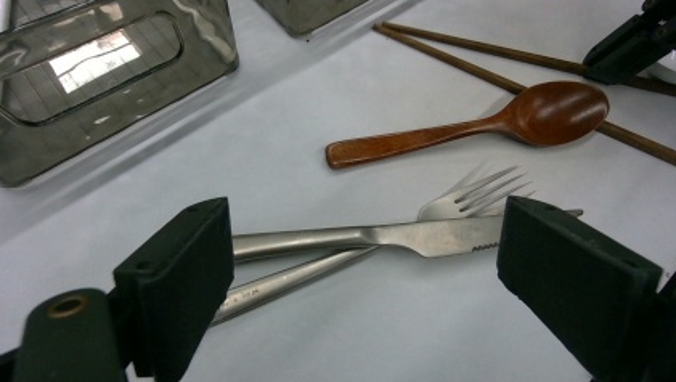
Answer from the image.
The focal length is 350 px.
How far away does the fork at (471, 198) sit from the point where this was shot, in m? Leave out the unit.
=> 0.21
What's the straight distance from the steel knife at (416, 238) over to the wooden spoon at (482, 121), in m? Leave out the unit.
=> 0.09
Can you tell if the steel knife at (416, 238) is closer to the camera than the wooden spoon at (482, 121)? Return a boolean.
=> true
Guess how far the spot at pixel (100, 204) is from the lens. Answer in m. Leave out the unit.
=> 0.18
